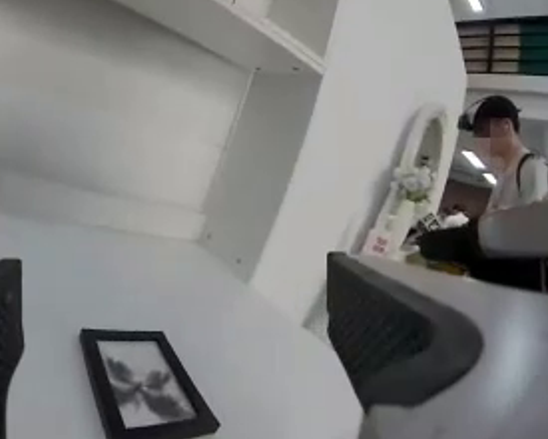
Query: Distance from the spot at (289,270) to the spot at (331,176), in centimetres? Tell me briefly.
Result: distance from the spot at (331,176) to the spot at (289,270) is roughly 38.3 cm
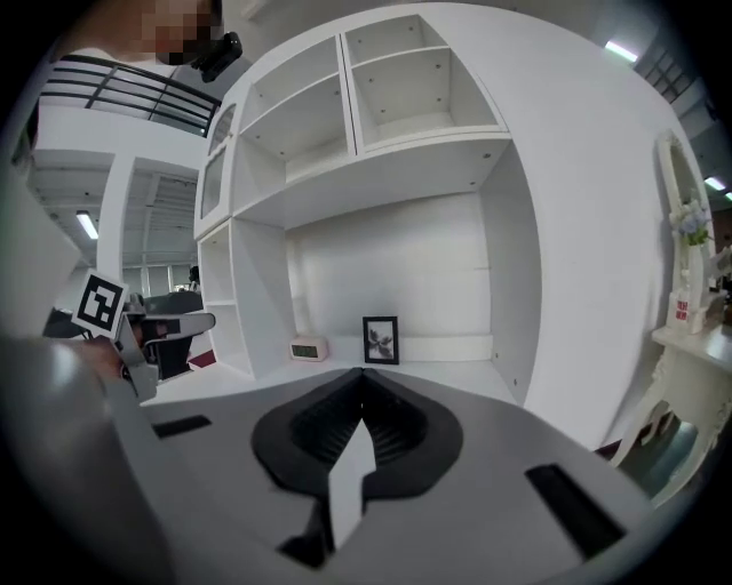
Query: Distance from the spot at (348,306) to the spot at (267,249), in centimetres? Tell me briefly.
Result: distance from the spot at (267,249) to the spot at (348,306) is roughly 35.2 cm
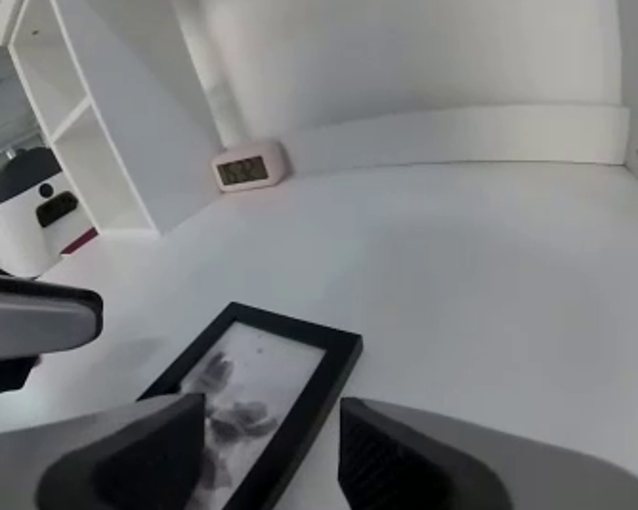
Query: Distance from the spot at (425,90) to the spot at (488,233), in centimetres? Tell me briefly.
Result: distance from the spot at (488,233) to the spot at (425,90) is roughly 28.8 cm
